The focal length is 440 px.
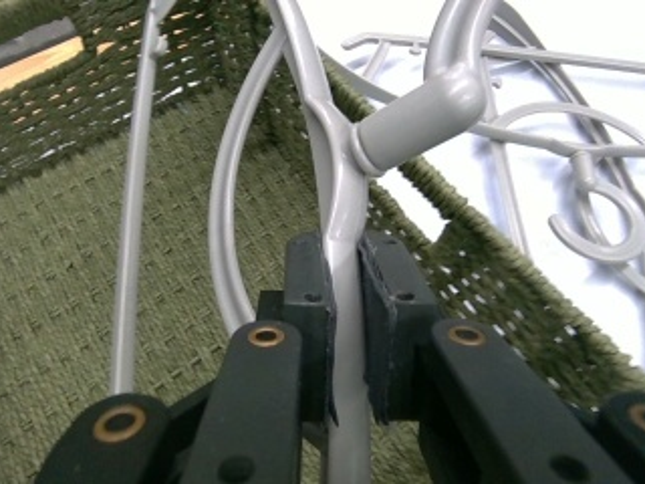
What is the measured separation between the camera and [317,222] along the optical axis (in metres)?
0.291

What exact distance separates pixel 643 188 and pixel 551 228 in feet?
0.325

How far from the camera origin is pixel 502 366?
6.6 centimetres

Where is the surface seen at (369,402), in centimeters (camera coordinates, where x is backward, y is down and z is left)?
(-8.9, 3.2, -0.9)

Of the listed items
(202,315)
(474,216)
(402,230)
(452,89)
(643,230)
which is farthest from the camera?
(643,230)

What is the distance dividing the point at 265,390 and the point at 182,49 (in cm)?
30.5

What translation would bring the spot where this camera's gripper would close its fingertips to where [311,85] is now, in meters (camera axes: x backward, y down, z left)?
(-0.017, -0.054, 0.006)

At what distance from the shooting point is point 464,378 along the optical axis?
0.063m

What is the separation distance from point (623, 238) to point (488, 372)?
309mm

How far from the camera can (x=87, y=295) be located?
261mm

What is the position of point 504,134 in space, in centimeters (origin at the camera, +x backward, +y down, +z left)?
(-32.5, -7.8, -13.2)

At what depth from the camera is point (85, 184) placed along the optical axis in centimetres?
29.3

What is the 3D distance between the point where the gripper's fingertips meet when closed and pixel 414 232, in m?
0.115

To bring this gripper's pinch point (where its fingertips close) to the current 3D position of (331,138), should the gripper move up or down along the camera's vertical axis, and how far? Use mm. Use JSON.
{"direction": "up", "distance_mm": 34}

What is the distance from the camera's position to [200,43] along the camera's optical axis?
1.007 feet

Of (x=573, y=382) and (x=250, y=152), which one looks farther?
(x=250, y=152)

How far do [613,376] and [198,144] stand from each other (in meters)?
0.274

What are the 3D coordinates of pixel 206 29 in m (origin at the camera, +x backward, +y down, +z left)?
(-0.300, -0.149, 0.081)

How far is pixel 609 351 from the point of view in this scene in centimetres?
15.0

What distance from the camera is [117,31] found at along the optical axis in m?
0.266

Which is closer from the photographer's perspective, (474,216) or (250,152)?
(474,216)

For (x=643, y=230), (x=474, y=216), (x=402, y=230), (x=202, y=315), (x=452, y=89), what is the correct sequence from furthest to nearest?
(x=643, y=230)
(x=202, y=315)
(x=402, y=230)
(x=474, y=216)
(x=452, y=89)

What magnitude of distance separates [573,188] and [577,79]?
0.372 feet

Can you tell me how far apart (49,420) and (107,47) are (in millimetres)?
227

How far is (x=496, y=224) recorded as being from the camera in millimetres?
309

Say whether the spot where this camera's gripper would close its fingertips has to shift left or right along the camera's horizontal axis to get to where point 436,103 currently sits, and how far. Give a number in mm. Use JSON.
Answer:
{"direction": "right", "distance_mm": 21}

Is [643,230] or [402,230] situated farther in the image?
[643,230]
